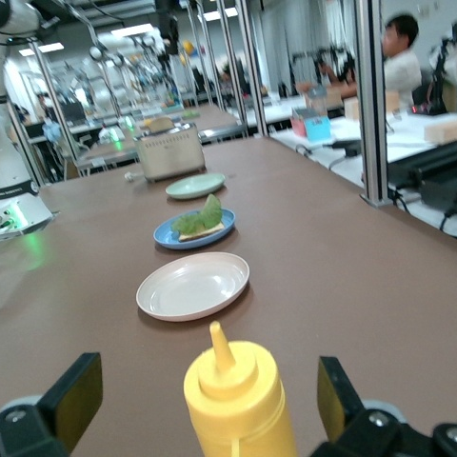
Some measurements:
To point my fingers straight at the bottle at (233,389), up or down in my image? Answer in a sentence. Go down.
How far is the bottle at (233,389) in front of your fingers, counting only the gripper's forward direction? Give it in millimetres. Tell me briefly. 34 mm along the approach axis.
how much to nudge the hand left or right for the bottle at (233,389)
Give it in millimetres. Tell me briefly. Roughly 9 mm to the right.
